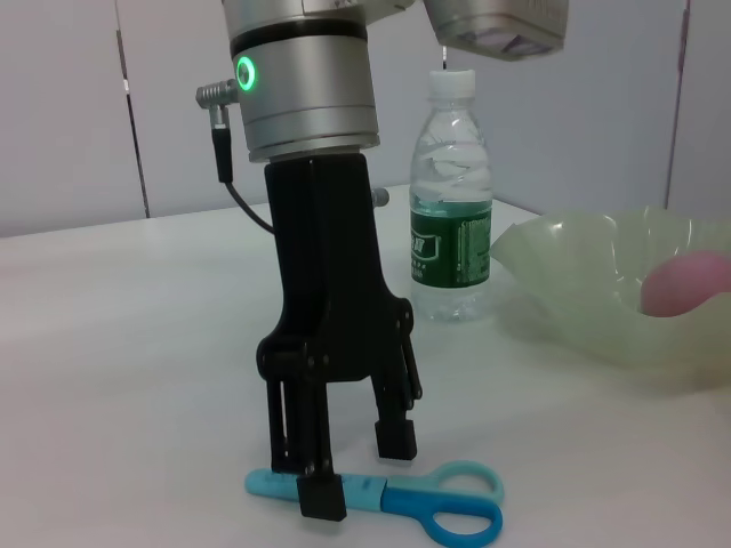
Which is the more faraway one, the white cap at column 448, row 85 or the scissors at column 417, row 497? the white cap
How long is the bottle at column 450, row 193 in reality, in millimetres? 177 mm
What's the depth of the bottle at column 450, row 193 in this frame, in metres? 0.475 m
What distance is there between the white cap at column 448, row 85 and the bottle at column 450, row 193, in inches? 2.8 in
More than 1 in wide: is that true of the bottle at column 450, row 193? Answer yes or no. yes
